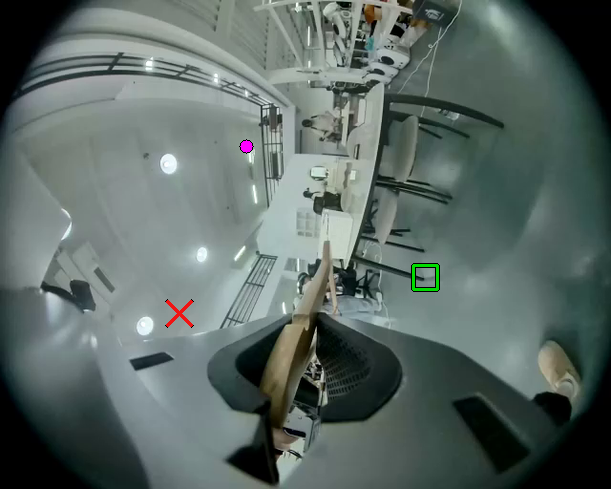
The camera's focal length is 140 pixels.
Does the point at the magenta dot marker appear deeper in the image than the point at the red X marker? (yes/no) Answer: yes
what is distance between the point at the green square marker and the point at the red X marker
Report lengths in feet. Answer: 21.8 feet
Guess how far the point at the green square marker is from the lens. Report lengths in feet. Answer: 3.4 feet
